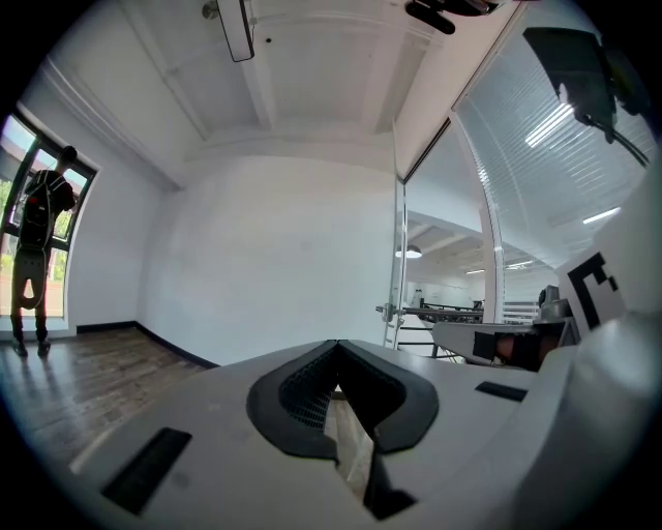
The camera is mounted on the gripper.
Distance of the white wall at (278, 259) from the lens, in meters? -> 1.43
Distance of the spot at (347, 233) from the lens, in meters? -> 1.51
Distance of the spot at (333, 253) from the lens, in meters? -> 1.48
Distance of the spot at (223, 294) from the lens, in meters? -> 1.35
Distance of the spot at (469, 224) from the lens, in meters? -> 1.74
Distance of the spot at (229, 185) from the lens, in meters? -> 1.52
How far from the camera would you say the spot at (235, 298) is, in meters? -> 1.35
